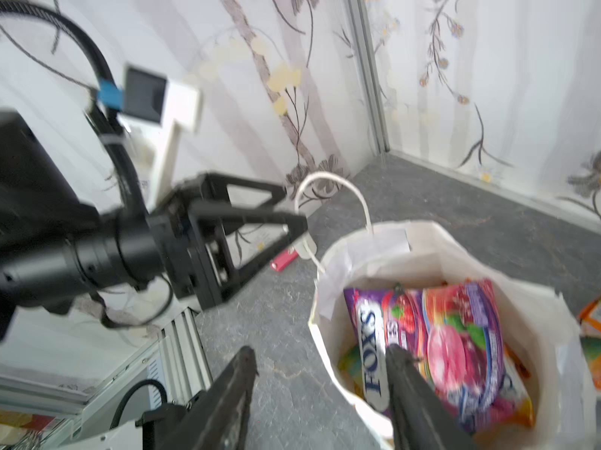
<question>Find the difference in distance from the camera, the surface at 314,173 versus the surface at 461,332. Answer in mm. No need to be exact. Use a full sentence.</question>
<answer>Behind the surface at 461,332, at a greater camera distance, sits the surface at 314,173, by 498 mm.</answer>
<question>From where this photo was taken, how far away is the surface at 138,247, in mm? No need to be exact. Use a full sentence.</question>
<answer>Seen from the camera, the surface at 138,247 lies at a depth of 197 mm.</answer>
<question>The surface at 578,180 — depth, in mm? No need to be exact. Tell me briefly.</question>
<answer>The surface at 578,180 is at a depth of 431 mm.</answer>
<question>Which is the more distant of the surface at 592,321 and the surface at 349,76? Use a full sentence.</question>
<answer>In this photo, of the surface at 592,321 and the surface at 349,76, the more distant one is the surface at 349,76.</answer>
